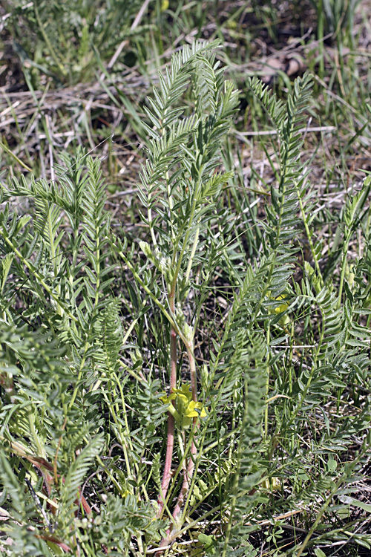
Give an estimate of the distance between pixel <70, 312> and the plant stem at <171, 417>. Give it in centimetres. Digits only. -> 11.3
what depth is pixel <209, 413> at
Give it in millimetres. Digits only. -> 571
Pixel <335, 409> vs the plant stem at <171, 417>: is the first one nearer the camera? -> No.
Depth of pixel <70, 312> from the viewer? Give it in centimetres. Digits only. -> 58.9
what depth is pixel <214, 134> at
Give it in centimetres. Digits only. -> 55.4
